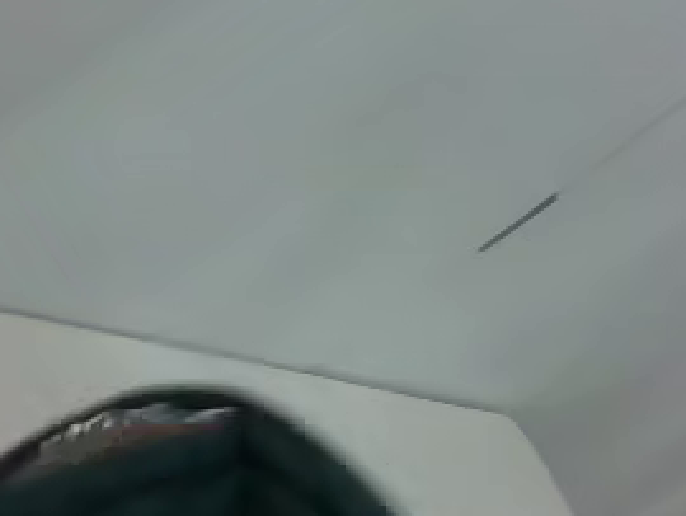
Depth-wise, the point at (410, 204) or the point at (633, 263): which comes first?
The point at (410, 204)

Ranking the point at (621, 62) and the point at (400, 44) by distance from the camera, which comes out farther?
The point at (621, 62)

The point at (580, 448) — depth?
106 centimeters

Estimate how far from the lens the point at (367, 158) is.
56 centimeters

